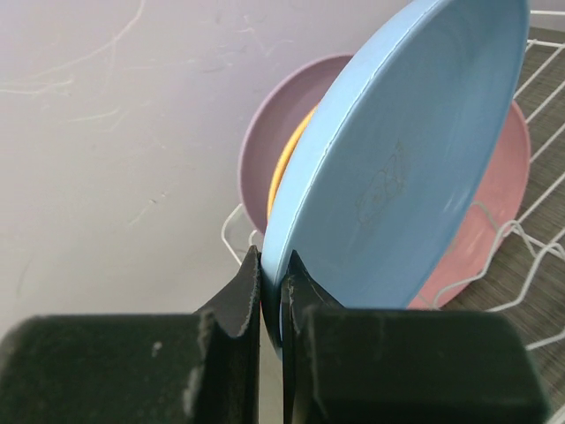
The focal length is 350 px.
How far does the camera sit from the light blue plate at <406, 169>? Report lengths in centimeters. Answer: 19 cm
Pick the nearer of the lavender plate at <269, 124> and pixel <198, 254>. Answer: the lavender plate at <269, 124>
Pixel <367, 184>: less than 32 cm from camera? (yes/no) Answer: yes
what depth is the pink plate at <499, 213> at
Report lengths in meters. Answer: 0.28 m
